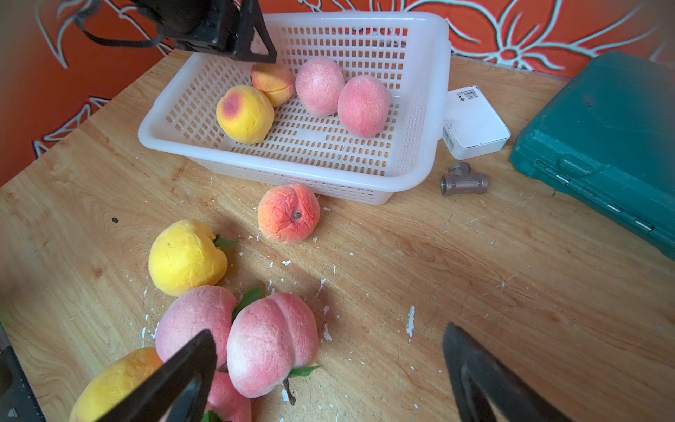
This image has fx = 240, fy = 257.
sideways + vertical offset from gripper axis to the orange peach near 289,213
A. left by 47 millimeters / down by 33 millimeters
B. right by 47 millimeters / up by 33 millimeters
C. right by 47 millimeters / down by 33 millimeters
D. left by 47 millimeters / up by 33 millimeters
A
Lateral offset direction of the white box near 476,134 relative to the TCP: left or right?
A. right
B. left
A
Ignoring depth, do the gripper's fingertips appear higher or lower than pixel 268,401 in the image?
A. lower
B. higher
B
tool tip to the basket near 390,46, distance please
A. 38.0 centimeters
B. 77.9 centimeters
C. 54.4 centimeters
A
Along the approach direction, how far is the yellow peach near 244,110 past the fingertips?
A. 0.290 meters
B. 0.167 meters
A
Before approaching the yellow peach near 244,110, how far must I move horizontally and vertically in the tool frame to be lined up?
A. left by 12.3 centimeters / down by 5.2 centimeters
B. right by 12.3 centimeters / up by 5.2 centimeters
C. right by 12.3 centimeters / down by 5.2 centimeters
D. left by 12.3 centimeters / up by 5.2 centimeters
D
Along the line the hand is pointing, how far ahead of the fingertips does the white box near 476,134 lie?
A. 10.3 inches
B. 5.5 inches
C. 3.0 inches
A
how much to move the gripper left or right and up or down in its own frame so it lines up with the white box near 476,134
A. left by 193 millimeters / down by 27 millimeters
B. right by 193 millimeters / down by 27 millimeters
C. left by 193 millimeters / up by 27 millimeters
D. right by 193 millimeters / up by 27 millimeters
D
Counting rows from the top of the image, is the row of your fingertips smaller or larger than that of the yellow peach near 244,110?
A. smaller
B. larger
B
